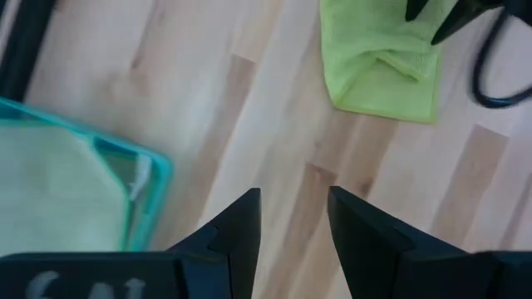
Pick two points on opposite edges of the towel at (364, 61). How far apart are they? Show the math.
Real span ≈ 13.7 cm
Edge pixels: (322, 61), (439, 61)
Apparent span = 439 - 322 = 117 px
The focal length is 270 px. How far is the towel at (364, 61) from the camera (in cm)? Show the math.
Depth = focal length × real span / apparent span = 270 × 13.7 / 117 = 31.6 cm
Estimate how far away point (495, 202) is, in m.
0.32
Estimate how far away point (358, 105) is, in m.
0.31
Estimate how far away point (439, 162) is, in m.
0.32
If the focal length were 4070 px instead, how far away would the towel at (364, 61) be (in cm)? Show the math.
Depth = focal length × real span / apparent span = 4070 × 13.7 / 117 = 476.6 cm
